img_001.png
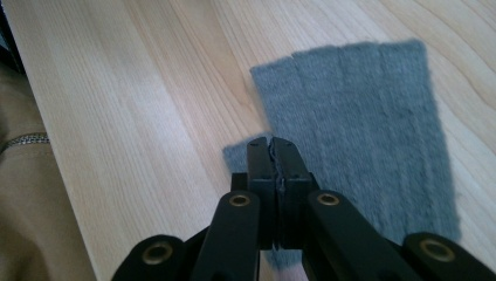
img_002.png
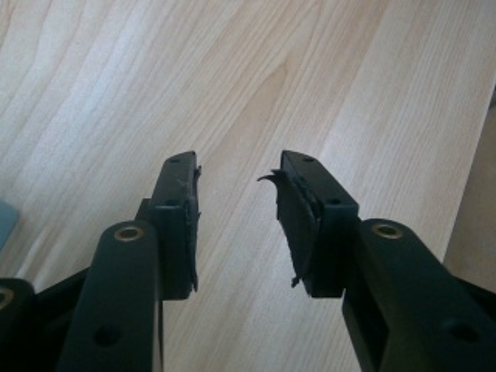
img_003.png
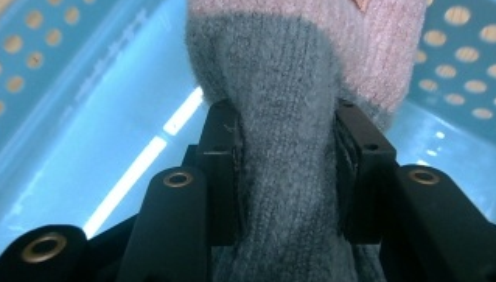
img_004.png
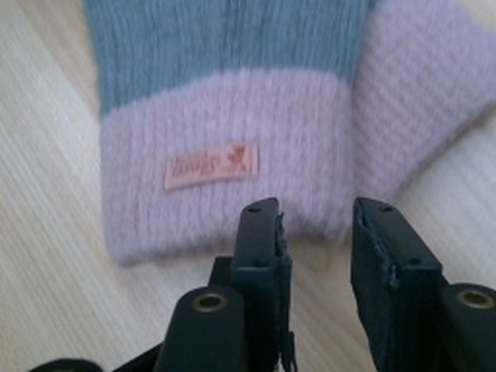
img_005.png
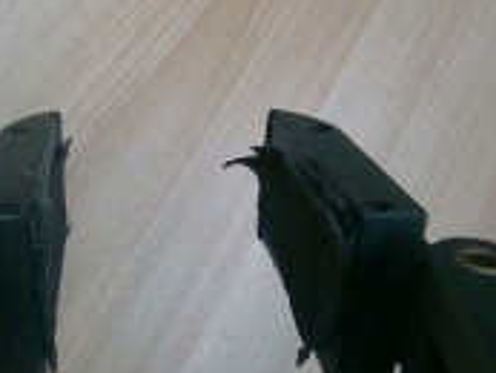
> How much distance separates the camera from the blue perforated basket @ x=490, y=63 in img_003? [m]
That's 0.136 m.
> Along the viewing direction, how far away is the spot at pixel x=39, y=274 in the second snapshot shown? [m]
The camera is 0.138 m from the spot at pixel x=39, y=274 in the second snapshot shown.
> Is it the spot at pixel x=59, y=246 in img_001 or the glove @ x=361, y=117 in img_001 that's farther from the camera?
The farther one is the spot at pixel x=59, y=246 in img_001.
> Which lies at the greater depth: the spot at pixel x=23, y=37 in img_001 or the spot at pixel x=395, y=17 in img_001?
Farther: the spot at pixel x=23, y=37 in img_001
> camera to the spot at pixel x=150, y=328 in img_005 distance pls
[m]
The camera is 0.165 m from the spot at pixel x=150, y=328 in img_005.
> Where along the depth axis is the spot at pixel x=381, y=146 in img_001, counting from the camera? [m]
The spot at pixel x=381, y=146 in img_001 sits about 0.127 m away.
